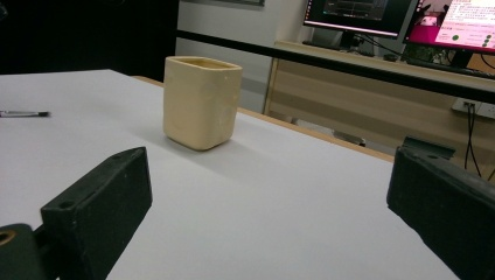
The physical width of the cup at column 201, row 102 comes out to 9.9 cm.
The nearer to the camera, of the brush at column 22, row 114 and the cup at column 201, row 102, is the cup.
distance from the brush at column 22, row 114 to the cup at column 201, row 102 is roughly 26.4 cm
